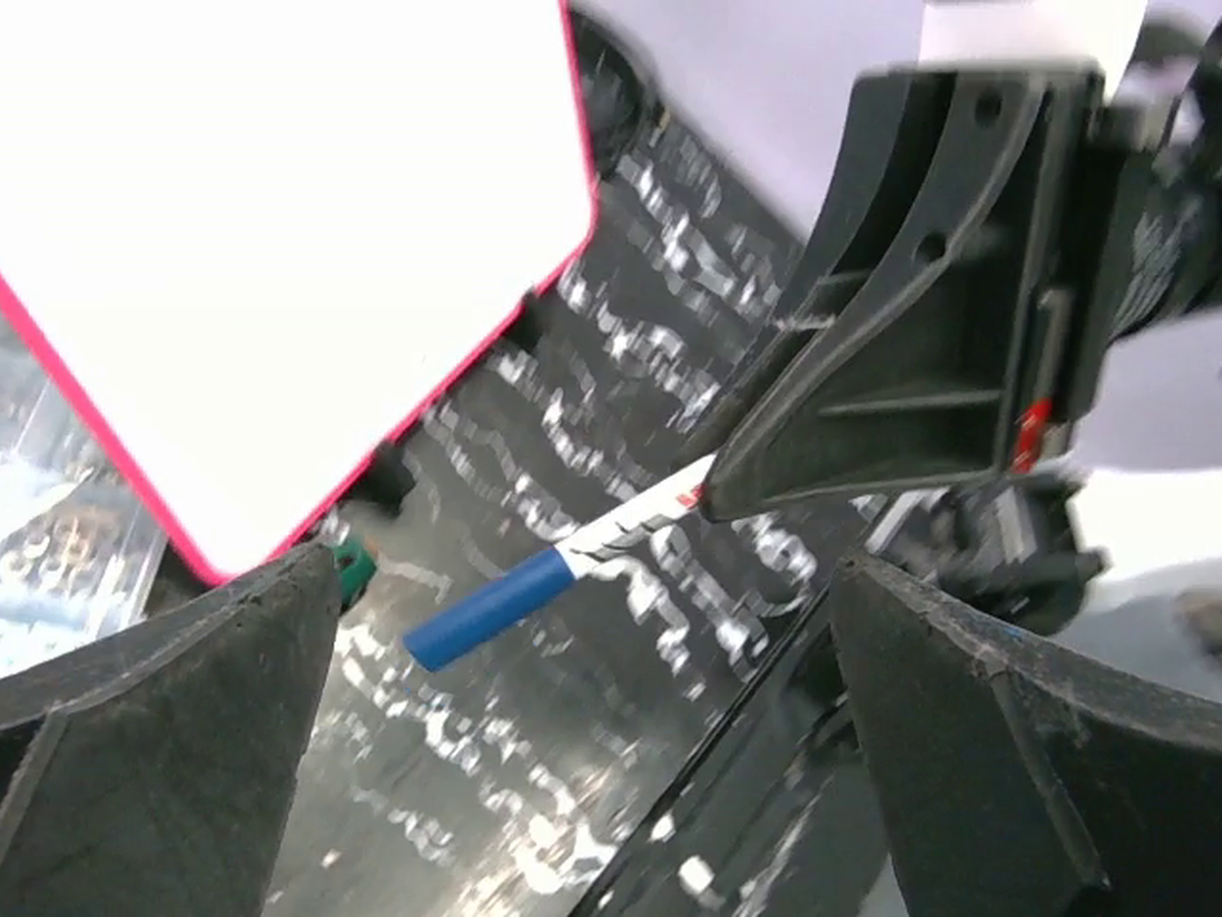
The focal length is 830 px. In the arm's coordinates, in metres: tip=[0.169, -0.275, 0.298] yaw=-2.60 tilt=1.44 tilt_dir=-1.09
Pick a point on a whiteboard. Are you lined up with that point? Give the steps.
Whiteboard: pixel (256, 191)
Spot straight below the gripper: (490, 650)
Gap right in the image ~ -0.083 m
Gap up in the image ~ 0.197 m
Image right, in the arm's axes = (cos(yaw), sin(yaw)) = (cos(-2.60), sin(-2.60)) = (-0.857, -0.516)
Image up, in the arm's axes = (-sin(yaw), cos(yaw)) = (0.516, -0.857)
Move = gap right * image right + gap up * image up = -0.083 * (-0.857, -0.516) + 0.197 * (0.516, -0.857) = (0.173, -0.126) m
New position = tip + move = (0.169, -0.275) + (0.173, -0.126) = (0.342, -0.401) m
Length of the move = sqrt(0.173**2 + (-0.126)**2) = 0.214 m
Lined up (within 0.02 m)? 0.214 >= 0.02, so no
